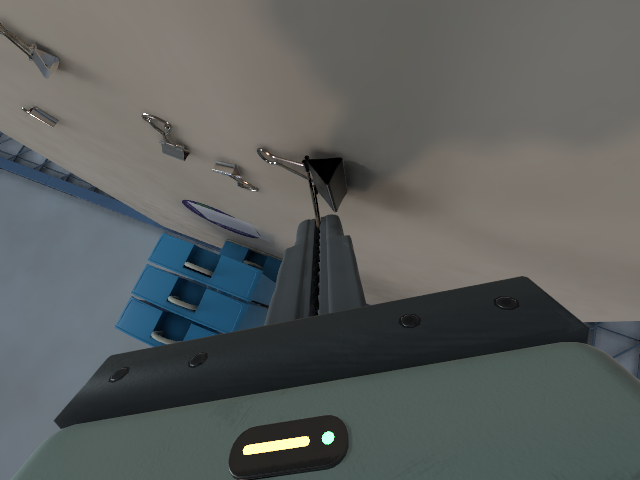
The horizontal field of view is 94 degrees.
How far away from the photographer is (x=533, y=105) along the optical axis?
96 millimetres

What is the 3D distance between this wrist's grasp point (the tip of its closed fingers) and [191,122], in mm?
114

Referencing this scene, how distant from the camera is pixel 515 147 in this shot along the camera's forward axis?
115 mm

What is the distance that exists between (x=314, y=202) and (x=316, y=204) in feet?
0.044

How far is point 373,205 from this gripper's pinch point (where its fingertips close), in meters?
0.049

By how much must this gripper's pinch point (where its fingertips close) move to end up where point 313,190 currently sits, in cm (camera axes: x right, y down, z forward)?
(-0.6, -2.9, 0.9)

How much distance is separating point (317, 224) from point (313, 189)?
35mm

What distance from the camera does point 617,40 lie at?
0.238 feet

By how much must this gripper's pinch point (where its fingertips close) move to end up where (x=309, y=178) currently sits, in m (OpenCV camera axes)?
(-0.008, -0.033, -0.009)

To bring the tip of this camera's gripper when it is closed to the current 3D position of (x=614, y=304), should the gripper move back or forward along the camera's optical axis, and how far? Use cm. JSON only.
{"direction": "forward", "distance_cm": 3.1}

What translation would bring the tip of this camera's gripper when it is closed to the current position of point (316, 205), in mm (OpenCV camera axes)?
(-4, -19, 3)

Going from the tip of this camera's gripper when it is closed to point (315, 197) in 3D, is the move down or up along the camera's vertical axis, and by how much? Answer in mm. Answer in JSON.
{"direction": "up", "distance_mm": 24}

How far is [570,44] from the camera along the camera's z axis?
0.252 feet

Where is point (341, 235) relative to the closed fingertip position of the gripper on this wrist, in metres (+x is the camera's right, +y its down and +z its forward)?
(0.009, 0.001, -0.036)

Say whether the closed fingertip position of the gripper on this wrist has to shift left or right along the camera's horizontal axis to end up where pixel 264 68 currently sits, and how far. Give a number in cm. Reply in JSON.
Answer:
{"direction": "left", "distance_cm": 2.5}

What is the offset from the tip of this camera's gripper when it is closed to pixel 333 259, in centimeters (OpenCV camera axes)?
(0.4, 1.1, -6.1)

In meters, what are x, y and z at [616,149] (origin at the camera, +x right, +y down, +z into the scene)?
(0.099, -0.030, 0.100)

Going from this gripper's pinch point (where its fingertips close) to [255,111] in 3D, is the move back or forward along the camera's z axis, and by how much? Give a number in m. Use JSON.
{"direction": "back", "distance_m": 0.028}

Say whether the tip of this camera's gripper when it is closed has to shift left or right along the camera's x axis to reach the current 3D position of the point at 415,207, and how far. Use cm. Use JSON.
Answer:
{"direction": "right", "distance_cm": 5.9}
